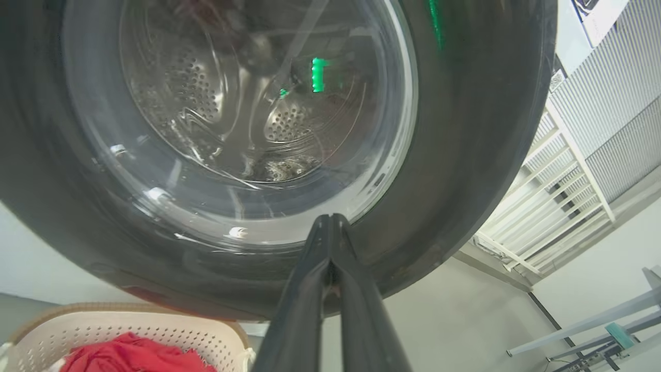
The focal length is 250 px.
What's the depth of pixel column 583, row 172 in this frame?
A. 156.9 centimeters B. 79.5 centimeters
A

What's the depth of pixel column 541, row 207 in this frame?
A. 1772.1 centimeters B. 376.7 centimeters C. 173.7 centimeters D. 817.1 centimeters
C

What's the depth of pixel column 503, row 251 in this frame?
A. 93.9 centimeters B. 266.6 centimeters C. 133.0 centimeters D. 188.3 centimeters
D

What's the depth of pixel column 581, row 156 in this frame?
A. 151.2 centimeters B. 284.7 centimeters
A

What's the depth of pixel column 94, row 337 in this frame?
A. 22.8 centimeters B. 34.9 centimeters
B

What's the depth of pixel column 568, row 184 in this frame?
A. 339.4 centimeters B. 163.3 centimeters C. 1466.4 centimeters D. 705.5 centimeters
B

